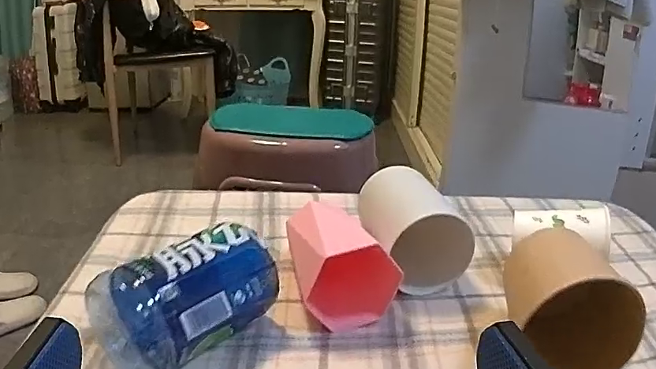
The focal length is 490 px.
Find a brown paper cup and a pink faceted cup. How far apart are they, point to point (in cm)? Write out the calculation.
Brown paper cup: at (572, 303), depth ~ 28.9 cm
Pink faceted cup: at (339, 275), depth ~ 30.2 cm
Difference across the image ~ 16.9 cm
Depth difference = 30.2 - 28.9 = 1.3 cm
Distance = sqrt(difference across the image**2 + depth difference**2) = sqrt(16.9**2 + 1.3**2) = 16.9 cm
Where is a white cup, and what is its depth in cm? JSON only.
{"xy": [413, 229], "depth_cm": 33.0}
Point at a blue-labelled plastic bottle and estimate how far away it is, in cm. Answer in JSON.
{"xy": [185, 301], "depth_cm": 26.2}
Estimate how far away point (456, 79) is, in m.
1.241
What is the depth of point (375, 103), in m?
2.452
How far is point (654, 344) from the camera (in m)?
0.271
